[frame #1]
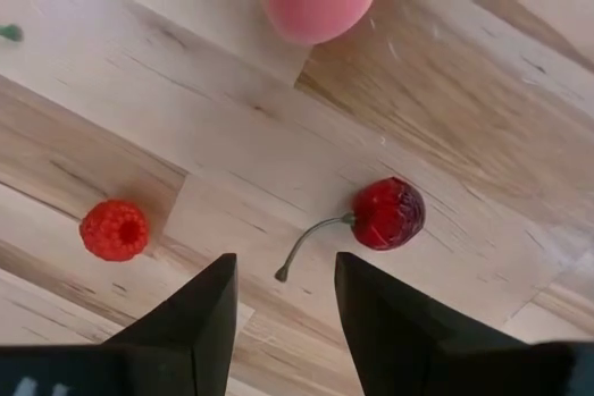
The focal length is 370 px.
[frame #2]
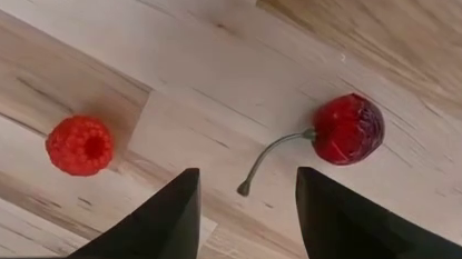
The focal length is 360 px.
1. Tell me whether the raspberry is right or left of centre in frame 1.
left
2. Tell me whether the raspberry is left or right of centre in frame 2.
left
